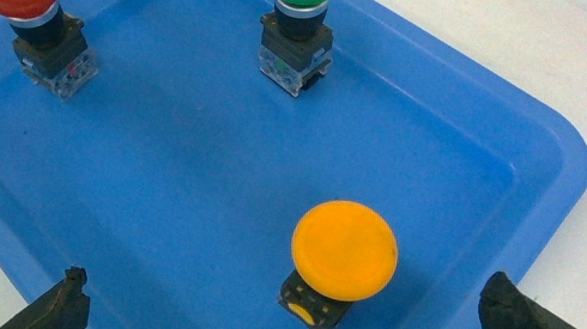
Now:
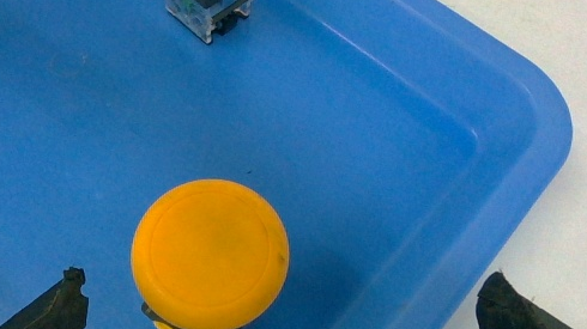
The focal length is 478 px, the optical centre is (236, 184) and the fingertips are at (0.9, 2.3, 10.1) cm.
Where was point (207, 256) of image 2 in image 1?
[345, 250]
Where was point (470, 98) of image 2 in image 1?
[508, 140]
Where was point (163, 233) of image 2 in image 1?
[314, 236]
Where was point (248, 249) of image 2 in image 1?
[371, 246]
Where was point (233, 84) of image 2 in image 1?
[318, 129]
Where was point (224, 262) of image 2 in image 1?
[357, 254]
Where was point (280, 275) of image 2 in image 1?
[394, 263]
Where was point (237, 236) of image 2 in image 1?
[363, 237]
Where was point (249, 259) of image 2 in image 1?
[373, 252]
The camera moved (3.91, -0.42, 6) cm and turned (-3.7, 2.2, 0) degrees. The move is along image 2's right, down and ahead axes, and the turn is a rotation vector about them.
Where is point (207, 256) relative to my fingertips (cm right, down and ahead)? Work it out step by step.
In image 1: (345, 250)
Lens distortion: small
Without the rotation = (345, 250) rotated by (3.7, -2.2, 0) degrees = (325, 218)
Disparity in x = 325 - 207 = 118 px
Pixels from centre = 325 - 236 = 89 px
Depth = (focal length * move right - pixels from centre * move ahead) / disparity = (478 * 3.91 - 89 * 6) / 118 = (1868.98 - 534) / 118 = 1334.98 / 118 = 11.3 cm
Right of the camera = (x - centre x) * depth / focal length = (207 - 236) * 11.3 / 478 = -0.7 cm
Down from the camera = (y - centre y) * depth / focal length = (256 - 184) * 11.3 / 478 = 1.7 cm
Offset = (right, down, depth) - fingertips = (-0.7, 1.7, 11.3) - (0.9, 2.3, 10.1) = (-1.6, -0.6, 1.2) cm
Between the fingers? maybe
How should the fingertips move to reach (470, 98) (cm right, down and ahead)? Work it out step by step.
In image 1: (508, 140)
Lens distortion: small, but the shift is too small to rely on once the turn is undone
Depth: about 20.9 cm
Right of the camera = (x - centre x) * depth / focal length = (470 - 236) * 20.9 / 478 = 10.2 cm
Down from the camera = (y - centre y) * depth / focal length = (98 - 184) * 20.9 / 478 = -3.8 cm
Offset = (right, down, depth) - fingertips = (10.2, -3.8, 20.9) - (0.9, 2.3, 10.1) = (9.3, -6.1, 10.8) cm
Between the fingers? no
